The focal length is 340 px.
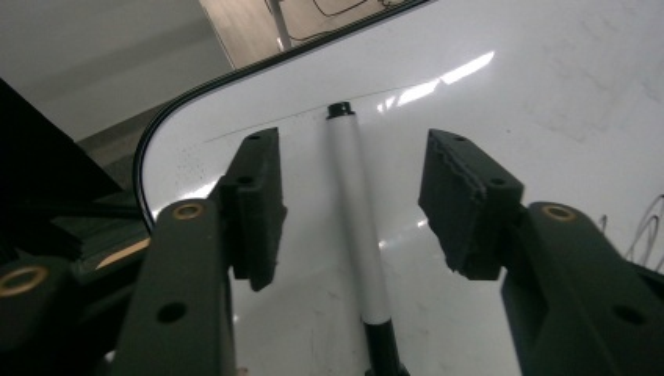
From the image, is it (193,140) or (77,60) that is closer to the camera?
(193,140)

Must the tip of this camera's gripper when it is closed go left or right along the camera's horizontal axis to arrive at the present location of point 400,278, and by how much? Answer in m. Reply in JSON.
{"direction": "right", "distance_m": 0.021}

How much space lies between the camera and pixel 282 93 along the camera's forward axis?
119mm

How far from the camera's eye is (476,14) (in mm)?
127

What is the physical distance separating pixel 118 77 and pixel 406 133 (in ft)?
4.73

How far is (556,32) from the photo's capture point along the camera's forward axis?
131 mm

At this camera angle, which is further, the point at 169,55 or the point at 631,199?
the point at 169,55

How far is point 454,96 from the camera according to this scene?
128 mm

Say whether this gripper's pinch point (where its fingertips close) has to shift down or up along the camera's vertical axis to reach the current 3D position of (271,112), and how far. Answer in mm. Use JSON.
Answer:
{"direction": "up", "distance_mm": 22}

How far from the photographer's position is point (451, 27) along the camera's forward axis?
126mm

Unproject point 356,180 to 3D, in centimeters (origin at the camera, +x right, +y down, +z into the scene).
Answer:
(0.8, -0.3, 11.9)

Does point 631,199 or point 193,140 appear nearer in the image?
point 193,140

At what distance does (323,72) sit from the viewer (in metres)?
0.12

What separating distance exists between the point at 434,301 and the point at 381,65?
0.297 feet

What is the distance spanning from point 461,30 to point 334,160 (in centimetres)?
6.8

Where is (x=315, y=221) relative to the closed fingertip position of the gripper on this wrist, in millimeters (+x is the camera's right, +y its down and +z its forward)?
(-11, 17, 15)

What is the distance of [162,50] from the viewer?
1227mm

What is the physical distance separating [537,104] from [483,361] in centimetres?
10.3

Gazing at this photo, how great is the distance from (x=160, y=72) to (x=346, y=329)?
4.655 feet

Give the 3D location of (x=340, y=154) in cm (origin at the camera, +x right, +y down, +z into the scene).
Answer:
(0.3, -1.2, 11.8)

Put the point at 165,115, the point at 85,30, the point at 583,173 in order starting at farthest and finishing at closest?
the point at 85,30 → the point at 583,173 → the point at 165,115

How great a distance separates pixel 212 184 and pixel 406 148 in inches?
2.79

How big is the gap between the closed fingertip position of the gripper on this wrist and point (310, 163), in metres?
0.02

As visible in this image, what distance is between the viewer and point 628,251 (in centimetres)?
14.0

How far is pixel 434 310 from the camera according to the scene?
13.0 centimetres

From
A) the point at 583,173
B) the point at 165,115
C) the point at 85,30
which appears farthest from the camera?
the point at 85,30

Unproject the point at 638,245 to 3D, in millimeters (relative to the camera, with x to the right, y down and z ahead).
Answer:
(127, 24, 139)
